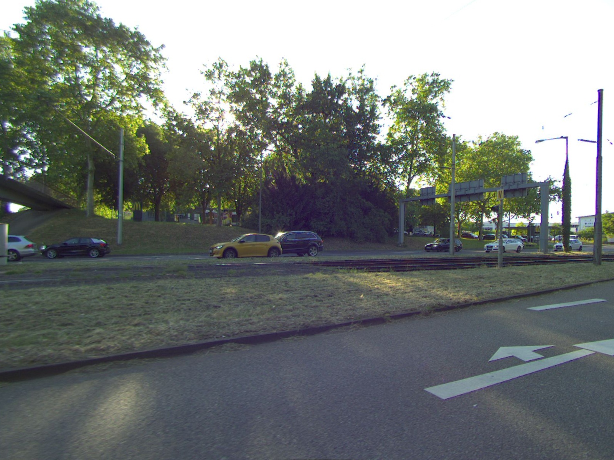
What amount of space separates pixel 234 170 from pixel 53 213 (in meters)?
19.4

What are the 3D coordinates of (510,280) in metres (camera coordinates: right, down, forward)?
(6.15, 1.45, 11.16)

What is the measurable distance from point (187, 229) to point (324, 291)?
3257 centimetres

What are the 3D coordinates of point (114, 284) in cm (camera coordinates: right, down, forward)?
(-477, 131, 962)

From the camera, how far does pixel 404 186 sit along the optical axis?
166 ft

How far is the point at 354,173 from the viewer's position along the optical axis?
57.2m

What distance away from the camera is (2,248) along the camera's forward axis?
536 inches

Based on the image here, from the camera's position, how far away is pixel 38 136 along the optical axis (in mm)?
43249

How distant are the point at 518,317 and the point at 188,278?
329 inches

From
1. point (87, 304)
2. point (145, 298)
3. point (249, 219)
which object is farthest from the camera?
point (249, 219)

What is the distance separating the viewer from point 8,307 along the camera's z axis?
22.1ft

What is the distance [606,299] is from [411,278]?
4741 mm

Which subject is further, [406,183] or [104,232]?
[406,183]

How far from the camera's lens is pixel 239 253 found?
811 inches

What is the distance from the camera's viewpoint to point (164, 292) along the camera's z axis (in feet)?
27.3

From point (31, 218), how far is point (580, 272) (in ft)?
149

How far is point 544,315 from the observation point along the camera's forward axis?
702 cm

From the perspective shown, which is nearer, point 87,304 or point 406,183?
point 87,304

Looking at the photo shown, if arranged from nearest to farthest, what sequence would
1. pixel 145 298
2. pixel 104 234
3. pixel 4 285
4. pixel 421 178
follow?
pixel 145 298, pixel 4 285, pixel 104 234, pixel 421 178

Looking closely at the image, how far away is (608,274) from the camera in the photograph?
524 inches

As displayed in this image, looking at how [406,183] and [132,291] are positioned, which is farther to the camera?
[406,183]

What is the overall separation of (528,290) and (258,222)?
30.2 meters

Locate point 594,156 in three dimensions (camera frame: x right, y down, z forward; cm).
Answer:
(1376, -339, 1756)
